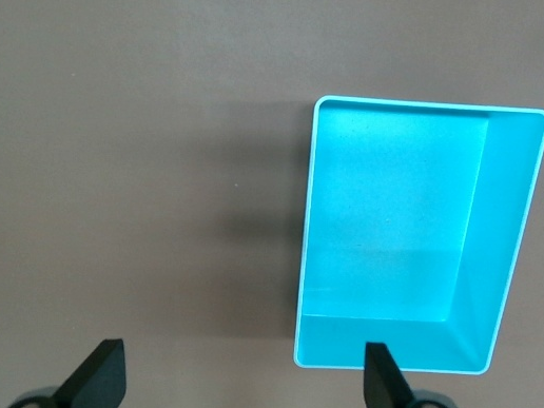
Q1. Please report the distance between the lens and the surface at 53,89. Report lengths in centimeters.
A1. 50 cm

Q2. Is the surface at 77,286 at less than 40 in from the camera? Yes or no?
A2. Yes

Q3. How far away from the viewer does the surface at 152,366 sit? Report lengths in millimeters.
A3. 611 mm

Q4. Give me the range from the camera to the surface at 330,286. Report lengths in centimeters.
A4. 57 cm

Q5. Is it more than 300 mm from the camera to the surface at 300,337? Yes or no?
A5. Yes

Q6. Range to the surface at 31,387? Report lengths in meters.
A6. 0.62 m

